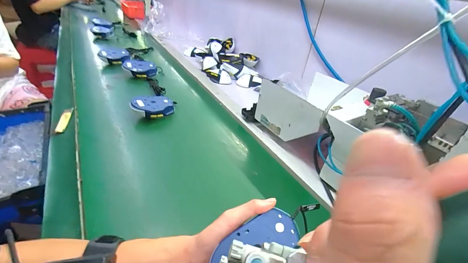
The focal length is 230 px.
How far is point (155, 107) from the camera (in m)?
0.630
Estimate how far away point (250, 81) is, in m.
0.921
